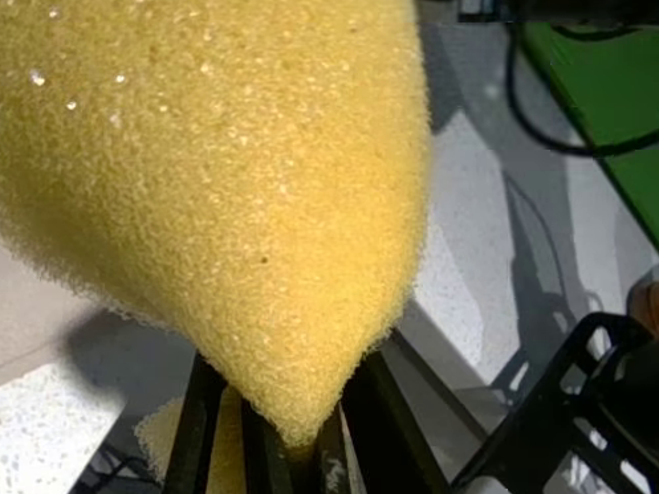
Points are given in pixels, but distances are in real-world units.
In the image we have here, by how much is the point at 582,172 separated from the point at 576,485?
337 millimetres

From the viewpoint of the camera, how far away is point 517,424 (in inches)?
25.29

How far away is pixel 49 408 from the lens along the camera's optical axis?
446 mm

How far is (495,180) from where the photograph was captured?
783 mm

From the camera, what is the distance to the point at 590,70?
890mm

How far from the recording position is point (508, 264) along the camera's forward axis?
2.479ft

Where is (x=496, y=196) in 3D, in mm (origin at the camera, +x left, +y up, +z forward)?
(-139, 41, 775)

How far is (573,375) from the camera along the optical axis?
693mm

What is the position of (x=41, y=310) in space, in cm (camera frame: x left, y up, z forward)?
(15.8, -3.4, 45.6)

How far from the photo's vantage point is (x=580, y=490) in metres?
0.64

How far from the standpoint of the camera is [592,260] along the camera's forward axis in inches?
33.02

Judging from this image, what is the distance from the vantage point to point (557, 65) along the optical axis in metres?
0.85

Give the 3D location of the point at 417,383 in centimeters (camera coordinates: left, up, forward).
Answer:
(-6.8, -11.2, 71.0)
